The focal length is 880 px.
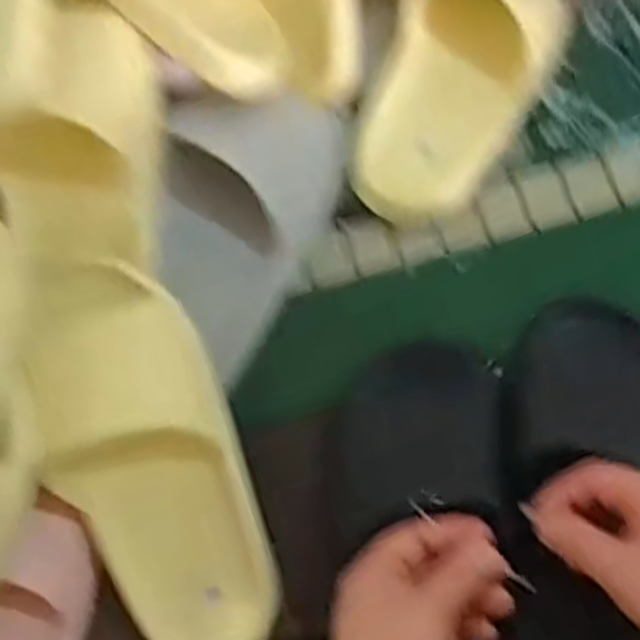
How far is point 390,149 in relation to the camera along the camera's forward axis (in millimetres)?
595

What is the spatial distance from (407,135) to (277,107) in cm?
8.6

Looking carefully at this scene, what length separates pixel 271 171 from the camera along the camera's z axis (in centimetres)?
59.9

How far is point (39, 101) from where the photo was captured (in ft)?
1.665

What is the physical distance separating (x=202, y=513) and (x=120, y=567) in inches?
2.23

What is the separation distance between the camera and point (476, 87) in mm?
600

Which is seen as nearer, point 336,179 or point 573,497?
point 573,497

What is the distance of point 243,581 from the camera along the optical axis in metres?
0.497

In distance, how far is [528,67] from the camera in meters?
0.599

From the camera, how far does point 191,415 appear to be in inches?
19.93

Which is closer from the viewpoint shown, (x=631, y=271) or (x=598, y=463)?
(x=598, y=463)

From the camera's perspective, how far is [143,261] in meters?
0.552

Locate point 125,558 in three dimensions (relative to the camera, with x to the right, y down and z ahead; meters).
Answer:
(-0.110, 0.137, 0.499)

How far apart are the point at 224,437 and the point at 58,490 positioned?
0.094 metres

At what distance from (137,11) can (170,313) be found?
0.176 m

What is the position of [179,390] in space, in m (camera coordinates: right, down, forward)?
(-0.079, 0.042, 0.509)

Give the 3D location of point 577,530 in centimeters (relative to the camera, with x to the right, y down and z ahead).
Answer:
(13.4, 10.9, 43.6)

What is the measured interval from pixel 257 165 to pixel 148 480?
221 mm

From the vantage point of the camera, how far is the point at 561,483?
17.74 inches

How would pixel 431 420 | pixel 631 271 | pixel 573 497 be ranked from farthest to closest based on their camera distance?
pixel 631 271 → pixel 431 420 → pixel 573 497

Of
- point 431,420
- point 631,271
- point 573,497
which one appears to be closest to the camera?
point 573,497

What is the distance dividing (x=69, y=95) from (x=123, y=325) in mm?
126
